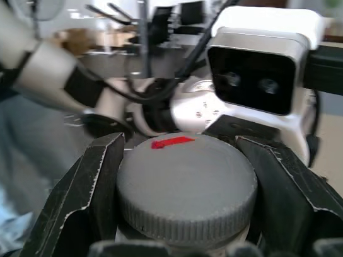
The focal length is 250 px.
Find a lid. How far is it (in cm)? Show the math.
Position in the image: (187, 184)
Edge pixels: (116, 182), (255, 198)
Size in the image = sqrt((255 - 116)**2 + (198 - 182)**2) = 140 px
True size ~ 4.2 cm
Depth = focal length * true size / size in the image = 250 * 4.2 / 140 = 7.5 cm
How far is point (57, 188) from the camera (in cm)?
6.4
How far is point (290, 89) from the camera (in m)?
0.105
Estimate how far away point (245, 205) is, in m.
0.071
